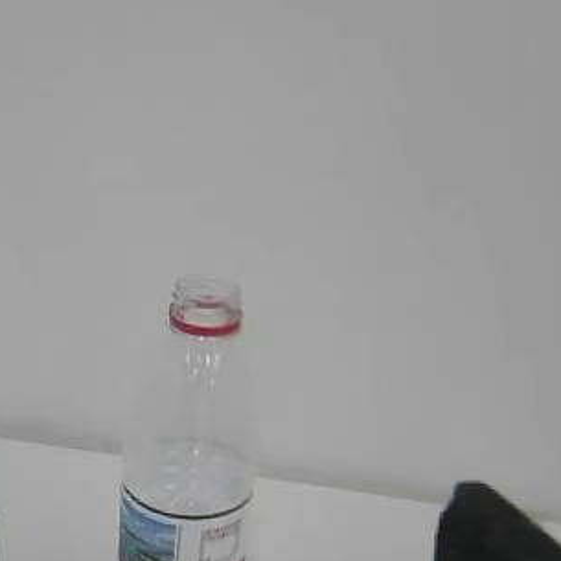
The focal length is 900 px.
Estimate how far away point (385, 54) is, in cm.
54.0
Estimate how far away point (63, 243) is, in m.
0.626
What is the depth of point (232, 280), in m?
0.618
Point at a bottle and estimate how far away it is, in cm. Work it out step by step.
Position in the image: (188, 446)
Edges: (123, 492), (249, 499)
Apparent size = sqrt((249 - 123)^2 + (499 - 492)^2) = 126 px
Real size: about 5.8 cm
Distance from the camera = focal length * real size / apparent size = 900 * 5.8 / 126 = 41.4 cm
